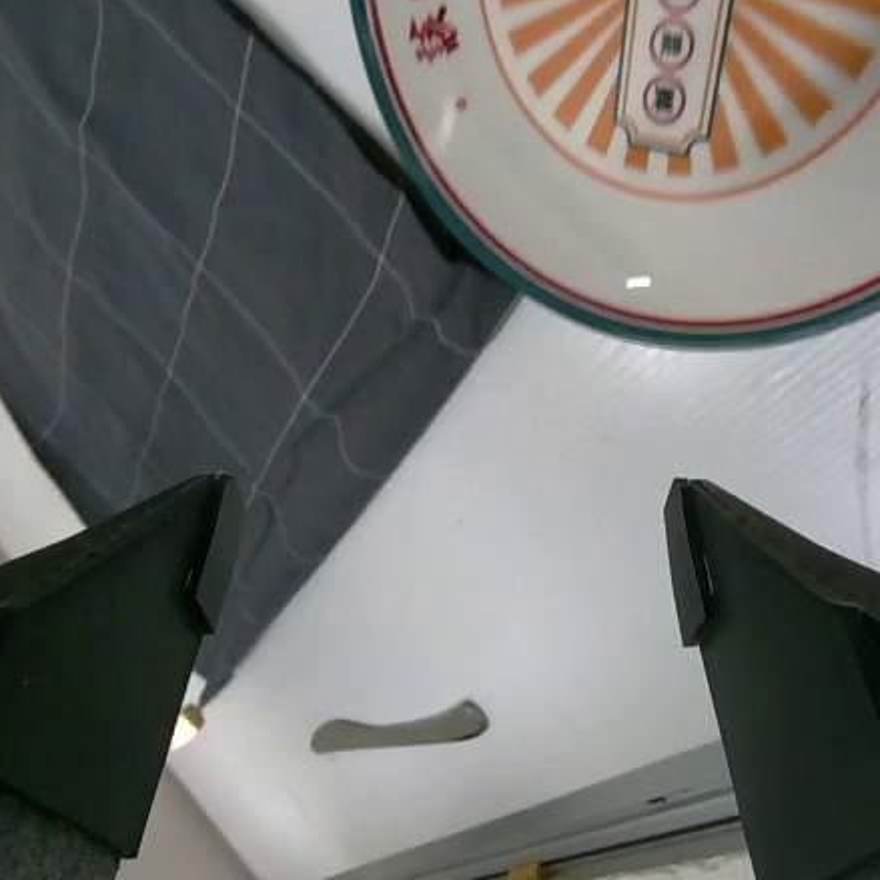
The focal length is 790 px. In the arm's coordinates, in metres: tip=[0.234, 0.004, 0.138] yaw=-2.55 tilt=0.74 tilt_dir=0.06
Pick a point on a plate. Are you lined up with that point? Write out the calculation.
Plate: pixel (700, 129)
Spot straight below the gripper: (693, 315)
Gap right in the picture ≈ -0.011 m
Gap up in the picture ≈ 0.047 m
Picture right, in the arm's axes = (cos(yaw), sin(yaw)) = (cos(-2.55), sin(-2.55)) = (-0.830, -0.558)
Picture up, in the arm's axes = (-sin(yaw), cos(yaw)) = (0.558, -0.830)
Move = gap right × picture right + gap up × picture up = -0.011 × (-0.830, -0.558) + 0.047 × (0.558, -0.830) = (0.035, -0.033) m
New position = tip + move = (0.234, 0.004) + (0.035, -0.033) = (0.269, -0.029) m
Length of the move = √(0.035² + (-0.033)²) = 0.048 m
Lined up (within 0.02 m)? 0.048 ≥ 0.02, so no
